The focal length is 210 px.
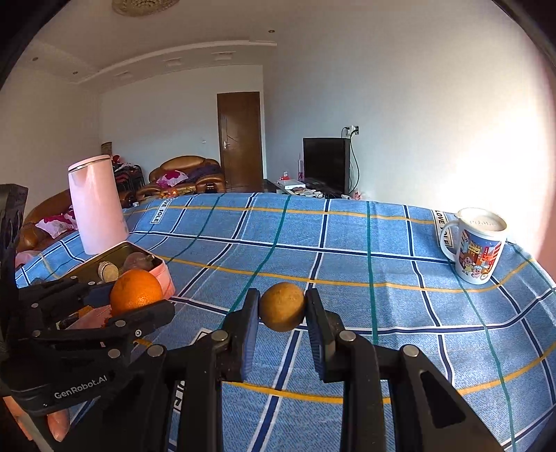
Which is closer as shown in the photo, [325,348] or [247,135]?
[325,348]

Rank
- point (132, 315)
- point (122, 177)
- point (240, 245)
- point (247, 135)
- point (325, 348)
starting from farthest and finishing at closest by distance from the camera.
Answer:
point (247, 135), point (122, 177), point (240, 245), point (132, 315), point (325, 348)

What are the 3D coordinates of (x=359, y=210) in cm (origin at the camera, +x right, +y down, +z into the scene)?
(14.4, -5.3, 36.9)

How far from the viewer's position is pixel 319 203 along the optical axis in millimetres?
393

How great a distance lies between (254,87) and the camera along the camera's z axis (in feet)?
11.820

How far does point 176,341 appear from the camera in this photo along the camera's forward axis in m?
0.181

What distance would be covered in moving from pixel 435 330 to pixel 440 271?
13.9cm

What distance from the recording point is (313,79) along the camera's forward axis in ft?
6.032

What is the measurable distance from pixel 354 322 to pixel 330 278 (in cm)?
8.2

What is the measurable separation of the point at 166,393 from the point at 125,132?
4.846 metres

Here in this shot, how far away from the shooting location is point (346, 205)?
381 mm

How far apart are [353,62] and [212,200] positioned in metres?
1.685

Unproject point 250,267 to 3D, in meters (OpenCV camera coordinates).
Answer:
(-0.044, 0.041, 0.305)

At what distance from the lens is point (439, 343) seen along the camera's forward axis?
15.3 centimetres

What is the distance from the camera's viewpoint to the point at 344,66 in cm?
131.3

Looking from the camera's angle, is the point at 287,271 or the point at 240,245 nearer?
the point at 287,271

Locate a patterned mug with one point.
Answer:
(478, 249)

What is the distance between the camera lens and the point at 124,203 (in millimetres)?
2754
